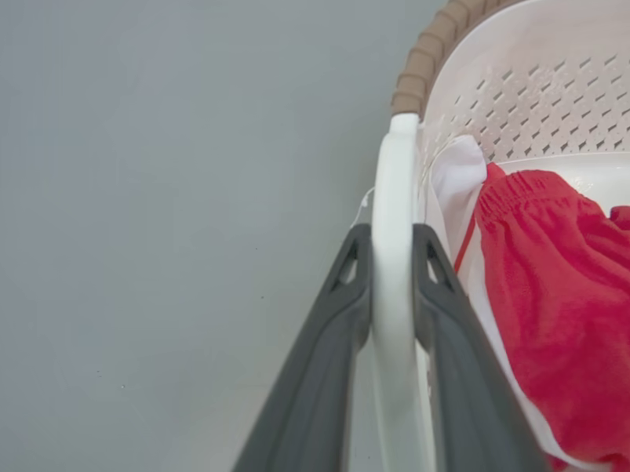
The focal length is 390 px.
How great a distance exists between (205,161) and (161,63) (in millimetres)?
85

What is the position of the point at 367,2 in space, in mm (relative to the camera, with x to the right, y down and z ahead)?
(39, -177, 278)

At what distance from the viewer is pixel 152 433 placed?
0.245 meters

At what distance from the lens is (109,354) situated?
0.842ft

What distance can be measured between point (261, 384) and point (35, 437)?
0.447 feet

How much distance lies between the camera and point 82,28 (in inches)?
11.95

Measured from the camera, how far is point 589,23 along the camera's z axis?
0.140 metres

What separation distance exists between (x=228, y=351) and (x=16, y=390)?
13.1 centimetres

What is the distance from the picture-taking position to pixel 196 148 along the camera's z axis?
27.4 centimetres

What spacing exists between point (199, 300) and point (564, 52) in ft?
0.796

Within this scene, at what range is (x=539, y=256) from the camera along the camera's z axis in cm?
13.7

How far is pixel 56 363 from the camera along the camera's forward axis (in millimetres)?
260

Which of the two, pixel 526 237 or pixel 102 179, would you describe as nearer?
pixel 526 237

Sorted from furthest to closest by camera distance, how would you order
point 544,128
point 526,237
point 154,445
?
point 154,445
point 544,128
point 526,237

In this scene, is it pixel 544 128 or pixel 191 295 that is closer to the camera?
pixel 544 128

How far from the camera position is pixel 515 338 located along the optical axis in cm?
13.4

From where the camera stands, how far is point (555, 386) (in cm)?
12.6

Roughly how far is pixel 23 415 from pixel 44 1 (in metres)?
0.296

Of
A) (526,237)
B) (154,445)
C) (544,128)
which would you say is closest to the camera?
(526,237)

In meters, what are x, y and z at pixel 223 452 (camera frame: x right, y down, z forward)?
(-0.052, 0.126, 0.238)

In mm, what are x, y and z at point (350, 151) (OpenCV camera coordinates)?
(24, -58, 259)

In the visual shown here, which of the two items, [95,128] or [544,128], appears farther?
[95,128]

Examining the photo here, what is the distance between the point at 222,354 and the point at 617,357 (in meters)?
0.207
